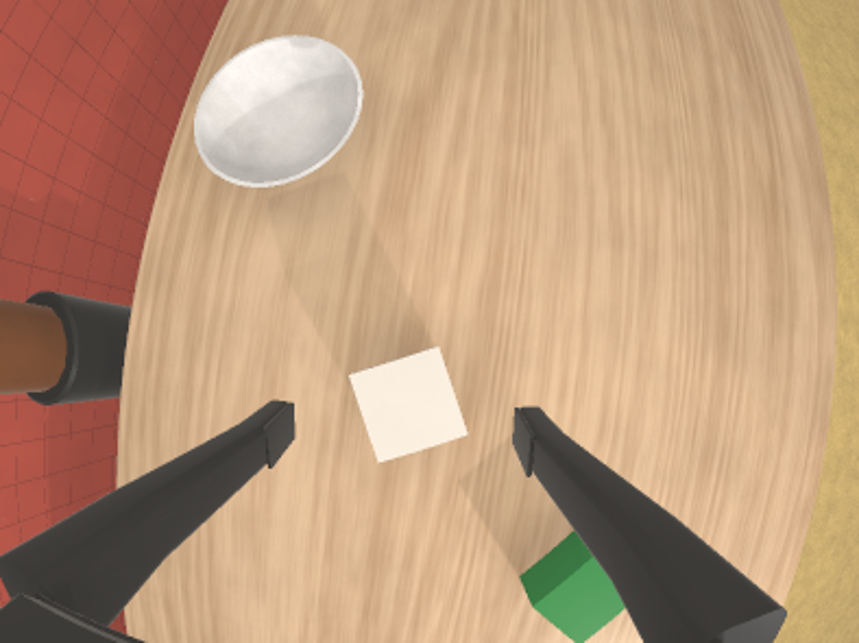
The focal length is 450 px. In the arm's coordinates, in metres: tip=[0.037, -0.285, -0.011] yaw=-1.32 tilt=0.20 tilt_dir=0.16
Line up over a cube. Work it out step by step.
Cube: at (408, 404)
Where the gripper would land: (408, 405)
Error right in the image ≈ 0.000 m
Error up in the image ≈ 0.001 m
Image right, in the arm's axes = (cos(yaw), sin(yaw)) = (cos(-1.32), sin(-1.32)) = (0.248, -0.969)
Image up, in the arm's axes = (-sin(yaw), cos(yaw)) = (0.969, 0.248)
Move = error right * image right + error up * image up = 0.000 * (0.248, -0.969) + 0.001 * (0.969, 0.248) = (0.001, 0.000) m
Target = tip + move = (0.037, -0.285) + (0.001, 0.000) = (0.038, -0.285) m
Length of the move = sqrt(0.001^2 + 0.000^2) = 0.001 m
Lined up before moving (within 0.02 m)? 0.001 < 0.02, so yes
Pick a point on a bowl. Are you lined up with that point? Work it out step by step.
Bowl: at (277, 112)
Where the gripper would land: (408, 405)
Error right in the image ≈ -0.100 m
Error up in the image ≈ 0.194 m
Image right, in the arm's axes = (cos(yaw), sin(yaw)) = (cos(-1.32), sin(-1.32)) = (0.248, -0.969)
Image up, in the arm's axes = (-sin(yaw), cos(yaw)) = (0.969, 0.248)
Move = error right * image right + error up * image up = -0.100 * (0.248, -0.969) + 0.194 * (0.969, 0.248) = (0.163, 0.145) m
Target = tip + move = (0.037, -0.285) + (0.163, 0.145) = (0.200, -0.140) m
Length of the move = sqrt(0.163^2 + 0.145^2) = 0.218 m
Lined up (within 0.02 m)? 0.218 >= 0.02, so no
